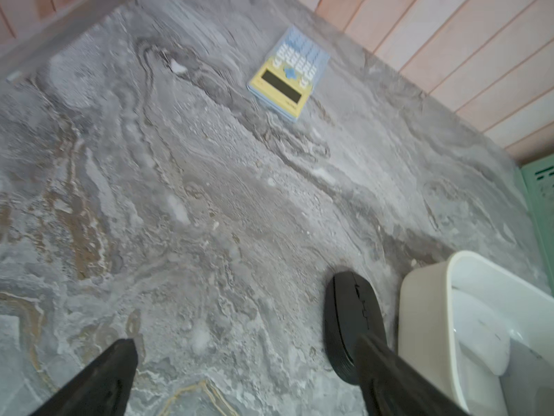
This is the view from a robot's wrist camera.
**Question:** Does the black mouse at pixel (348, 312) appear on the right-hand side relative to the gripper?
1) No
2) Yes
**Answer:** 2

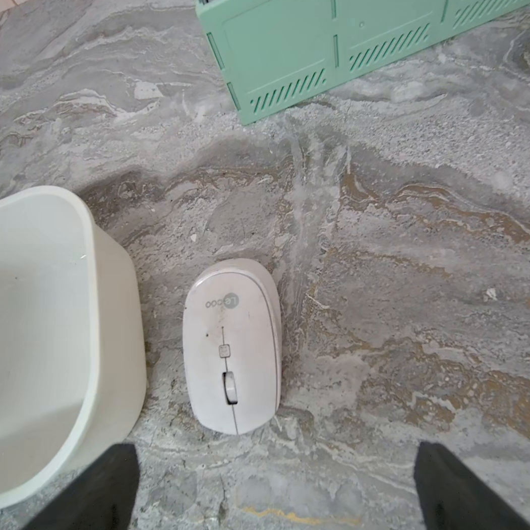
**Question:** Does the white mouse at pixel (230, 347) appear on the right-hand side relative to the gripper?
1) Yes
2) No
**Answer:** 2

